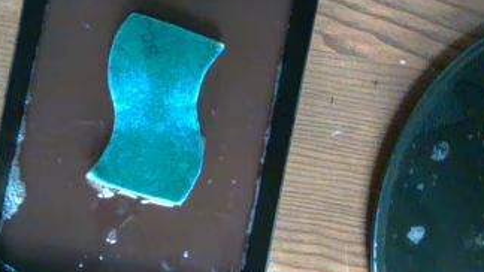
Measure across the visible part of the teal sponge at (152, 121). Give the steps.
Real size ≈ 12.4 cm
Opposite edges: (139, 196), (171, 24)
Apparent size = √((171 − 139)² + (196 − 24)²) = 175 px
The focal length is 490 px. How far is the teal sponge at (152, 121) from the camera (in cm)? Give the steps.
Distance = focal length × real size ÷ apparent size = 490 × 12.4 ÷ 175 = 34.7 cm
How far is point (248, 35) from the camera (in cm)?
35.8
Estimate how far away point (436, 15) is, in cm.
38.3
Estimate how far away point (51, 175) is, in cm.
33.9
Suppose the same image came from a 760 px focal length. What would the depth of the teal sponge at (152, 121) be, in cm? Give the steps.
Distance = focal length × real size ÷ apparent size = 760 × 12.4 ÷ 175 = 53.9 cm
